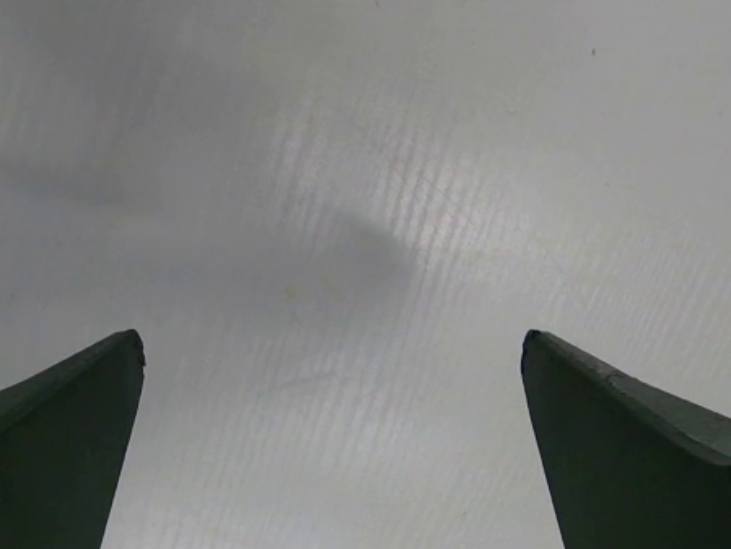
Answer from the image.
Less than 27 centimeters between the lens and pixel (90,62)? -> yes
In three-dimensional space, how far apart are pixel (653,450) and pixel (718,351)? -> 15.7 centimeters
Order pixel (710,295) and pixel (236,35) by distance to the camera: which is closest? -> pixel (236,35)
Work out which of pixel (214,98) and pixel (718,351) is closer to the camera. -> pixel (214,98)
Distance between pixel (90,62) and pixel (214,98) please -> 3.3 centimeters
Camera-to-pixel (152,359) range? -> 18.5 centimeters
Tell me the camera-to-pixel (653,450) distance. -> 9.0 centimeters
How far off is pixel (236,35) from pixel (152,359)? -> 9.5 centimeters
